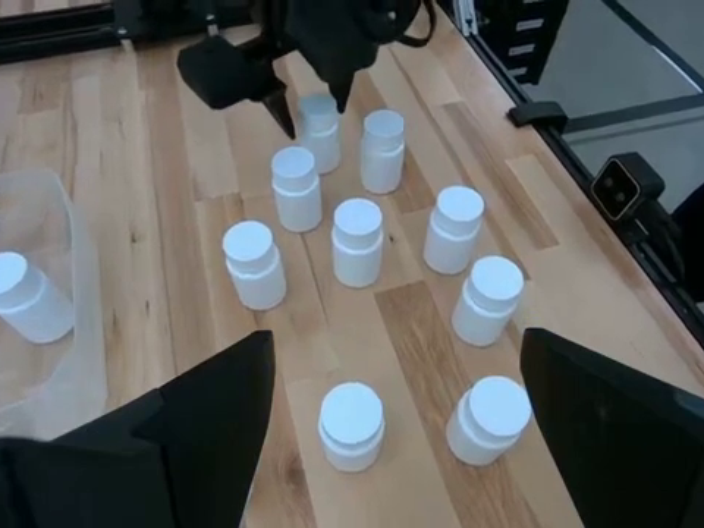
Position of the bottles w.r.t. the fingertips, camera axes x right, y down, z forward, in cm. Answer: (-1.2, -3.9, 24.0)
